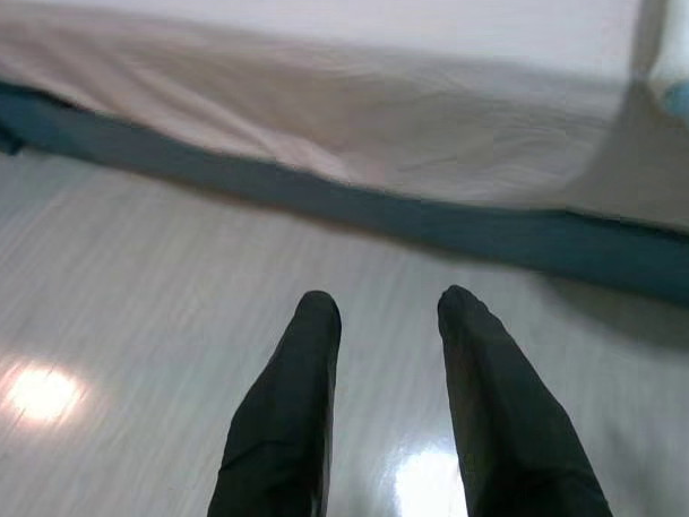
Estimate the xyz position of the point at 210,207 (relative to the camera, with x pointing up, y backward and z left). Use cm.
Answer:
(11.0, -100.7, 28.8)

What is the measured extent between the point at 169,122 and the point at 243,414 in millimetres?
814

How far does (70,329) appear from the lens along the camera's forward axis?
931 mm

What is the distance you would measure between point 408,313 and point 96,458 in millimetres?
591

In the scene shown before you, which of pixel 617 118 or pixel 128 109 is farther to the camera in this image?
pixel 128 109

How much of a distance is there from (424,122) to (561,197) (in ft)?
0.641

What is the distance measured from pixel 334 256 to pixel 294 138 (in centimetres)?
25.8

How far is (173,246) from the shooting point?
3.212 feet

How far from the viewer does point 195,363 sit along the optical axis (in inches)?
33.26

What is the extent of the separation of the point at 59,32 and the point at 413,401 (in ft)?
2.647

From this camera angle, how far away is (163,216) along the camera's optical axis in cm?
102.2

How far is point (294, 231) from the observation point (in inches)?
36.24

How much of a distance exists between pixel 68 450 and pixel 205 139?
23.25 inches

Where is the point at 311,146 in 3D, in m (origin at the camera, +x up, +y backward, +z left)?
(0.167, -0.692, 0.049)

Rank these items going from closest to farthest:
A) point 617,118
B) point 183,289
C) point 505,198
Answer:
point 617,118, point 505,198, point 183,289

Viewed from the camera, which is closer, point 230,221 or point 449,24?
point 449,24

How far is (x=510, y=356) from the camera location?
7.4 cm

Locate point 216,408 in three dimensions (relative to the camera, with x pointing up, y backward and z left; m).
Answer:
(-0.258, -0.799, 0.219)

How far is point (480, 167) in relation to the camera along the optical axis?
0.586m

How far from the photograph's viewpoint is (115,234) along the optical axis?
1024 mm

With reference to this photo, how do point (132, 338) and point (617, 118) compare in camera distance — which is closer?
point (617, 118)

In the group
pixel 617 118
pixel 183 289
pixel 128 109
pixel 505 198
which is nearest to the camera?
pixel 617 118

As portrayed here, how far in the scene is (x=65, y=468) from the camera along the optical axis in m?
0.801
